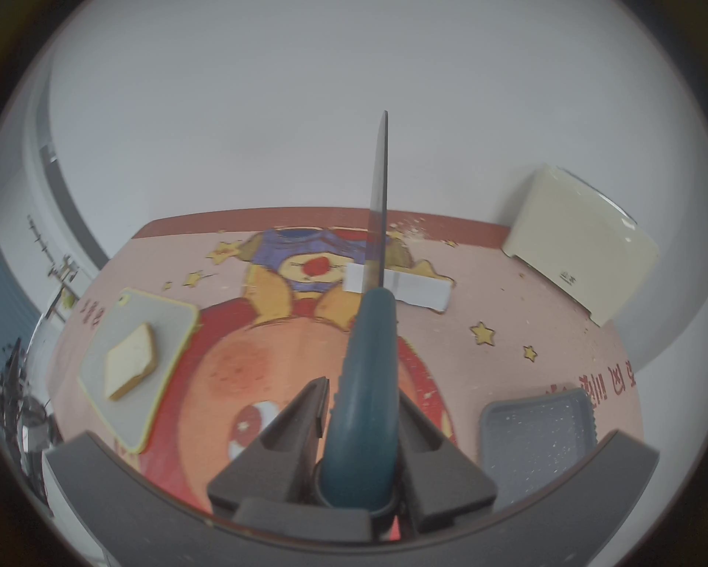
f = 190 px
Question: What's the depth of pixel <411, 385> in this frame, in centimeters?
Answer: 15.4 cm

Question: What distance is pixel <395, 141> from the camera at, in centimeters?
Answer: 26.6 cm

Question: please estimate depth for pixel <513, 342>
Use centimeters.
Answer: 17.1 cm

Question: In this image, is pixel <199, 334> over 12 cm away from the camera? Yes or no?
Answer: Yes

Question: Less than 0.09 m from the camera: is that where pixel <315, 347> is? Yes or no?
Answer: No

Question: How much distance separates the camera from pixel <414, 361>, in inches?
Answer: 6.6 in

